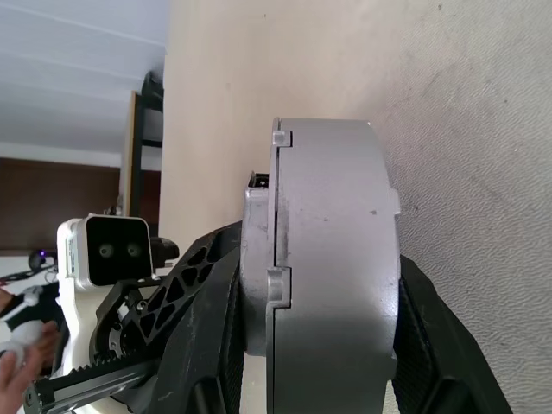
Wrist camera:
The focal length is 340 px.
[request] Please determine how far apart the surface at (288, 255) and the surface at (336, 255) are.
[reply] Straight line: 1.0 centimeters.
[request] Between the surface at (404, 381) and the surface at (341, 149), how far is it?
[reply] Just about 5.3 centimeters.
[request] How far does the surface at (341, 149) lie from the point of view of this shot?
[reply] It's 8.3 centimeters away.
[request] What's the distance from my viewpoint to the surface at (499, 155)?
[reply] It's 9.9 centimeters away.
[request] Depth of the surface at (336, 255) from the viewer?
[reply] I'd say 7.0 centimeters.
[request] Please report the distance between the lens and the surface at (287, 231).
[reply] Roughly 7.2 centimeters from the viewpoint.
